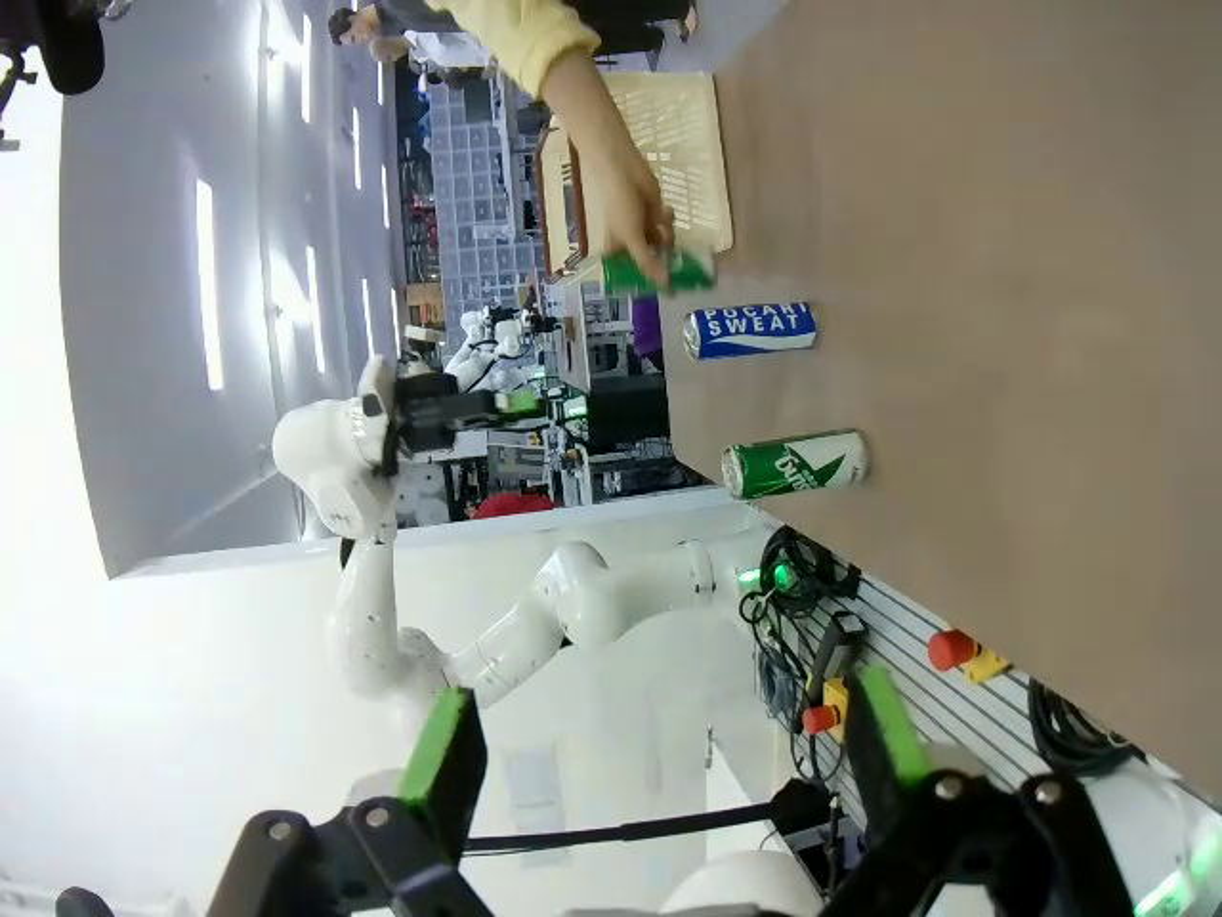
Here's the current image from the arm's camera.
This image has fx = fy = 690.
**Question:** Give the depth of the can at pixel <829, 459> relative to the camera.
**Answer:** Around 61.9 cm.

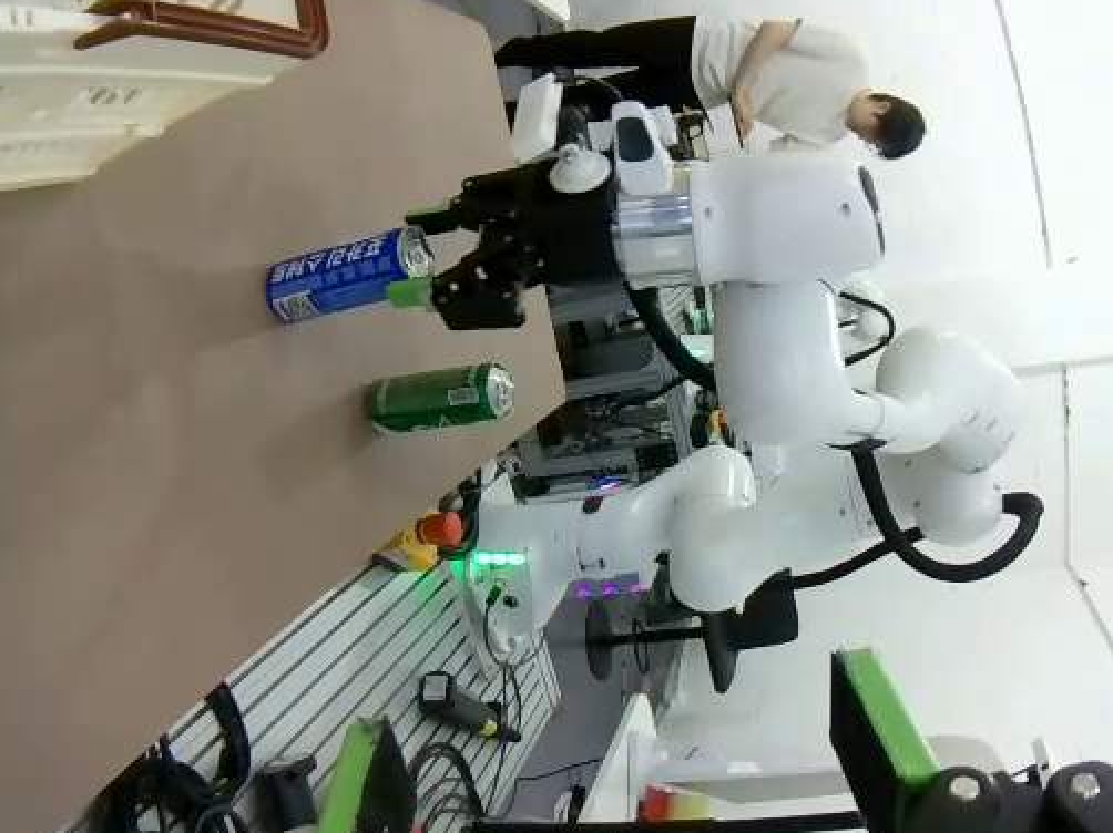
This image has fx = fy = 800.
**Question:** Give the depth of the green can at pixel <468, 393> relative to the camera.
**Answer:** Around 67.8 cm.

